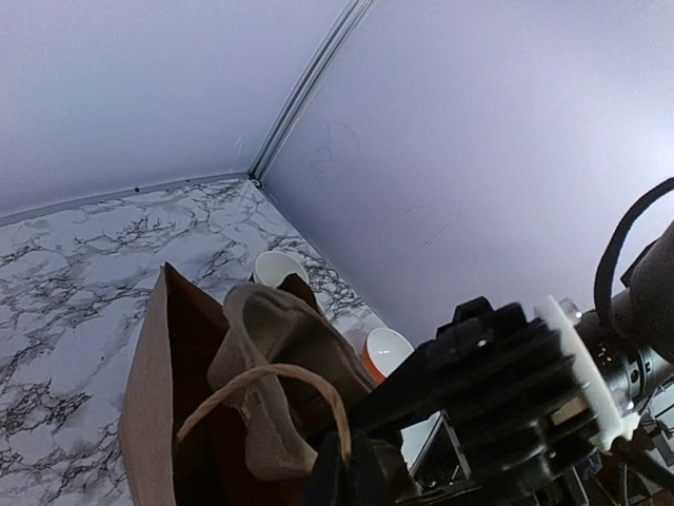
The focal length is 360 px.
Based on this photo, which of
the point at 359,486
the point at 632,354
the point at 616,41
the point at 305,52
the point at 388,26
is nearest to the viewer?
the point at 359,486

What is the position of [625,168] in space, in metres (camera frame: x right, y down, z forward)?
(0.514, -0.167, 0.495)

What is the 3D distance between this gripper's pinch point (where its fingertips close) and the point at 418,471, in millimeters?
551

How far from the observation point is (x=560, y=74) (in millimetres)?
509

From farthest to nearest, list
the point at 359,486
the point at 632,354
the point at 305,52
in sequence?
the point at 305,52 → the point at 632,354 → the point at 359,486

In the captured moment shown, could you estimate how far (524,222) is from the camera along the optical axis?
624 mm

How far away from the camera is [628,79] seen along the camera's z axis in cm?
44.3

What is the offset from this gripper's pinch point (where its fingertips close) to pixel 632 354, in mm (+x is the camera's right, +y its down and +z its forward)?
(127, -11, 25)

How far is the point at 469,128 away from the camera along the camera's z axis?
2.065ft

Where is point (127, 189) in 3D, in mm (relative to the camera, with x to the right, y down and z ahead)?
(-436, -143, 621)

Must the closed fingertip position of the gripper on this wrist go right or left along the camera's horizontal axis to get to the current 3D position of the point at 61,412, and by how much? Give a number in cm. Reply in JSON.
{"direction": "left", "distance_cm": 33.3}

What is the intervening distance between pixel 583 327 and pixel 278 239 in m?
0.67

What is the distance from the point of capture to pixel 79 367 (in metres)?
0.35

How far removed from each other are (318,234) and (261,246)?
0.20m

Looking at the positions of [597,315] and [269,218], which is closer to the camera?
[597,315]

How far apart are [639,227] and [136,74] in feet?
2.98

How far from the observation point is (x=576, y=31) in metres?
0.47

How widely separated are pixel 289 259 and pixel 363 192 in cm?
29.8

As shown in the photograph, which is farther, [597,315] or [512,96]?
[512,96]

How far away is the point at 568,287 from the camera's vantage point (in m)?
0.61

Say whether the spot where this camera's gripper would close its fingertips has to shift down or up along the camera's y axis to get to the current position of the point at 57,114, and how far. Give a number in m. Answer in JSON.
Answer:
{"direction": "up", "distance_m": 0.271}

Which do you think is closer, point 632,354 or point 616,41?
point 632,354

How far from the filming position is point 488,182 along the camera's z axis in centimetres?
64.2

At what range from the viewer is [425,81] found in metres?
0.65

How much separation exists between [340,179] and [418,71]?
0.987ft

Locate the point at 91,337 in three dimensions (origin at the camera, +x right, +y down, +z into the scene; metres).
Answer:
(-0.338, 0.104, 0.387)

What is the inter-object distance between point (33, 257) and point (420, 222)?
71.8 cm
